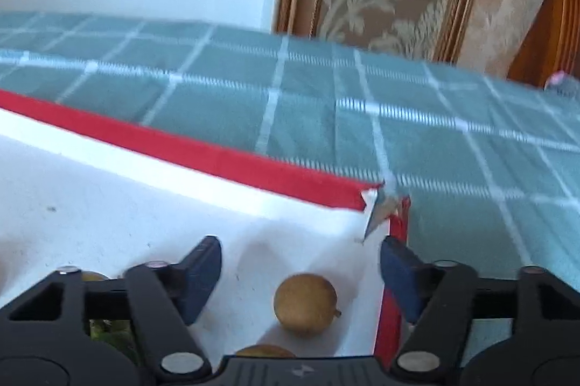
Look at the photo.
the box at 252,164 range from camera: 20.4 cm.
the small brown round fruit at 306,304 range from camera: 15.1 cm.
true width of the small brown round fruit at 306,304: 2.6 cm.
